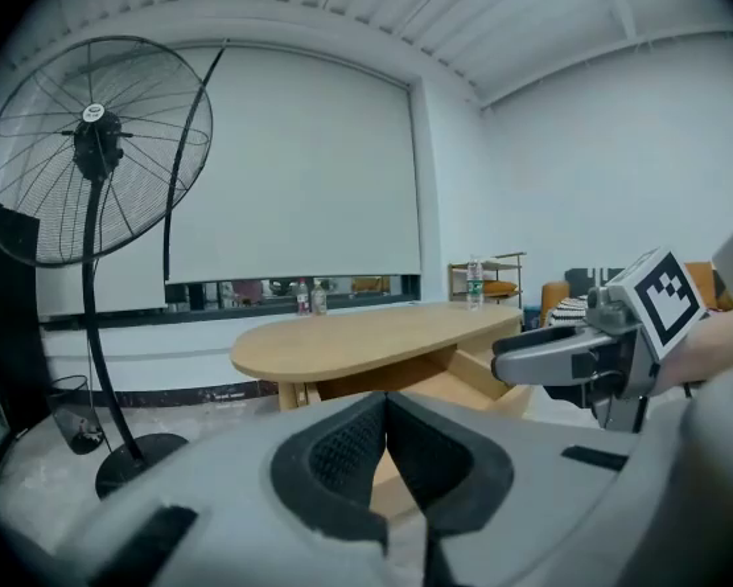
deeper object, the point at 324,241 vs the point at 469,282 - the point at 324,241
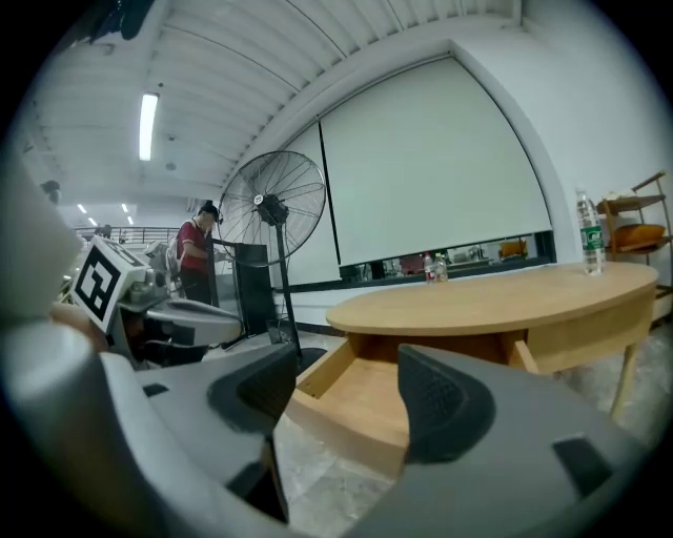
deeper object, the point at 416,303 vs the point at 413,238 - the point at 413,238
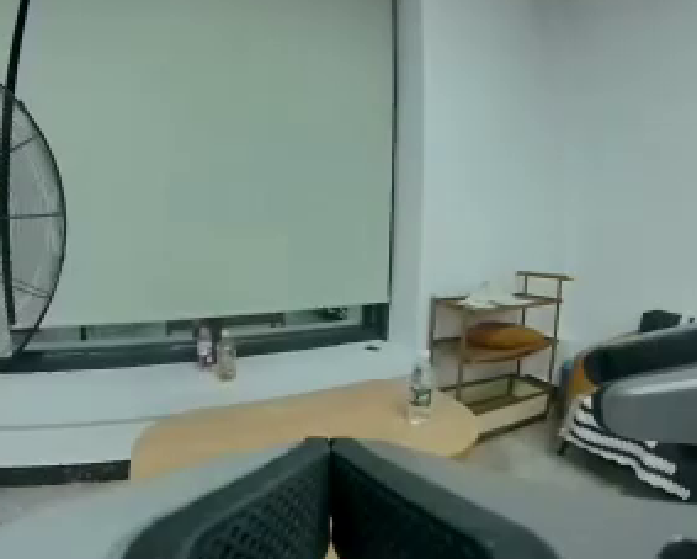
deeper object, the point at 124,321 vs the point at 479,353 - the point at 479,353
